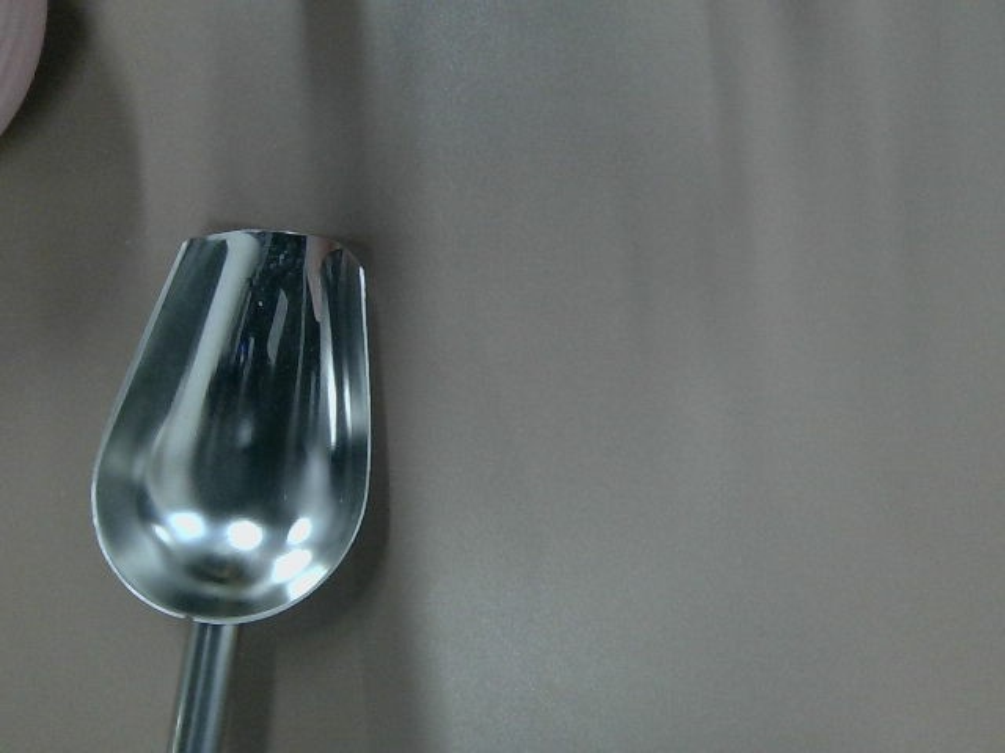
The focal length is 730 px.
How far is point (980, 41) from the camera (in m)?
0.296
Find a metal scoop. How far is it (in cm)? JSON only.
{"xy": [231, 471], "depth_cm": 26.2}
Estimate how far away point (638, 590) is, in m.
0.302
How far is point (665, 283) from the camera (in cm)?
29.7
